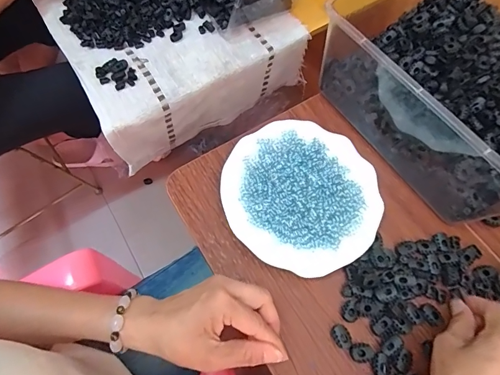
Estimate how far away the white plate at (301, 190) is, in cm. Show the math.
Endpoints: (220, 200), (383, 200)
Physical span ≈ 19.9 cm
Span in the image = 383 - 220 = 163 px
Focal length ≈ 360 px
Distance from the camera = focal length × physical span / span in the image = 360 × 19.9 / 163 = 44.0 cm
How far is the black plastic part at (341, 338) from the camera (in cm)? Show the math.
Endpoints: (334, 325), (349, 349)
Physical span ≈ 2.9 cm
Span in the image = √((349 - 334)² + (349 - 325)²) = 28 px
Distance from the camera = focal length × physical span / span in the image = 360 × 2.9 / 28 = 37.3 cm
